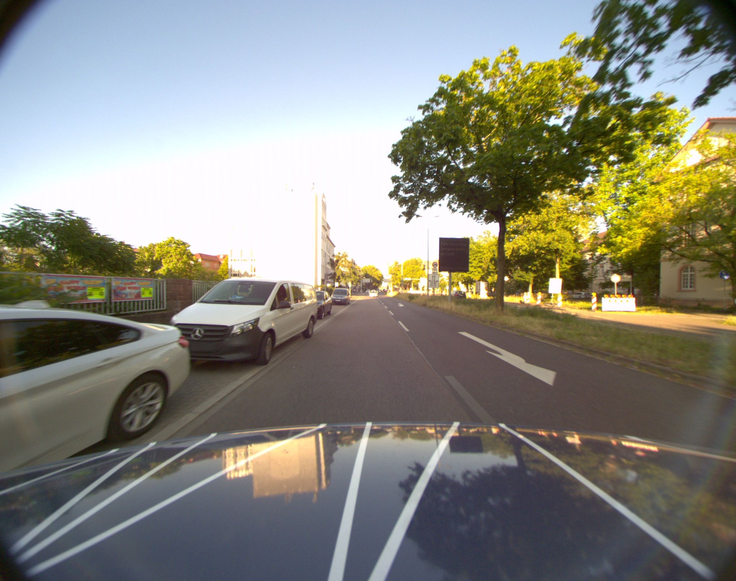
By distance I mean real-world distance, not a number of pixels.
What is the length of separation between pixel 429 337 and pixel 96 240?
754 inches

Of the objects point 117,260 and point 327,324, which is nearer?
point 327,324

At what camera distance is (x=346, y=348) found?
7.47 metres

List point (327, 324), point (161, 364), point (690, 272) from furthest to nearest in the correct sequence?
point (690, 272) > point (327, 324) > point (161, 364)

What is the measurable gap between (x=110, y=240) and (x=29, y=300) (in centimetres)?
1454

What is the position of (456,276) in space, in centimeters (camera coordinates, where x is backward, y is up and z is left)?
(-7139, 457, -2394)

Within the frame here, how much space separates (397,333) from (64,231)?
18.8m

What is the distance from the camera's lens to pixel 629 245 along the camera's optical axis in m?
20.4

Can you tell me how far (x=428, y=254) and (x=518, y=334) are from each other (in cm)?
1848

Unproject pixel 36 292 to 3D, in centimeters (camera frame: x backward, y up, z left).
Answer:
(-574, 2, 739)

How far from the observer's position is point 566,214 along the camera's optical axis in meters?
29.3

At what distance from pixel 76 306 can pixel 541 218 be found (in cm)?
3608

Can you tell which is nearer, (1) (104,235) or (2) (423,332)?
(2) (423,332)

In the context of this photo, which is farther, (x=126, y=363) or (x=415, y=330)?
(x=415, y=330)

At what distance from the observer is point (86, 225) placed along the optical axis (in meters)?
14.8

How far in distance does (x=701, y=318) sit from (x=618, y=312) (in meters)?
4.08

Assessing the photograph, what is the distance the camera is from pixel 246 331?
4860 millimetres

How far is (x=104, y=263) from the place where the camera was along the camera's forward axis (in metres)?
15.6

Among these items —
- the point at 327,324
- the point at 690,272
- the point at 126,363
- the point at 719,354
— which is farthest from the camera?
the point at 690,272

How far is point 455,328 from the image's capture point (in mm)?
10541

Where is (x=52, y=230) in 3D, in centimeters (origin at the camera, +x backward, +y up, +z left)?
(-1340, 324, 1645)

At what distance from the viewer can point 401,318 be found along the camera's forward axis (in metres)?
14.3

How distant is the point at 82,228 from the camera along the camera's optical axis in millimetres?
14546
